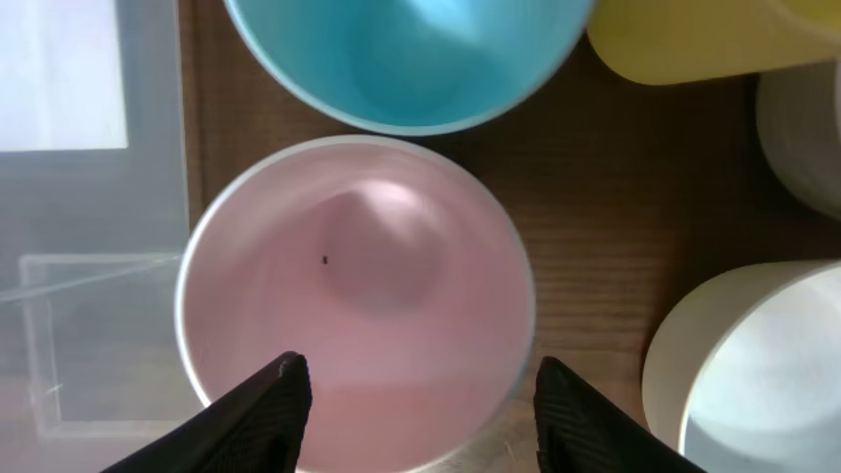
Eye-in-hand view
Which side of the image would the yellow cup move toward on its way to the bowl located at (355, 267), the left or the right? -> left
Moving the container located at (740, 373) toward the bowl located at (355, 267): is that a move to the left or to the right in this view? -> left
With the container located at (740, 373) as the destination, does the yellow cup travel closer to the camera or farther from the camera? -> farther
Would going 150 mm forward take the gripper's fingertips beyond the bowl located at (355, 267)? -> Yes
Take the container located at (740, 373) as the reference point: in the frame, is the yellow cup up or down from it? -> up
